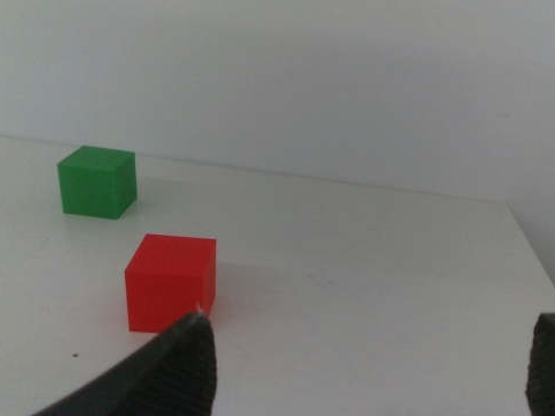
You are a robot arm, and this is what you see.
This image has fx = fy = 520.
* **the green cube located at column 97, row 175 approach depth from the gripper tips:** 0.361 m
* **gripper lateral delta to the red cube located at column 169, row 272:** left 0.125 m
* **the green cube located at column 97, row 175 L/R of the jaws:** left
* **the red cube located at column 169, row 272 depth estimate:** 0.348 m
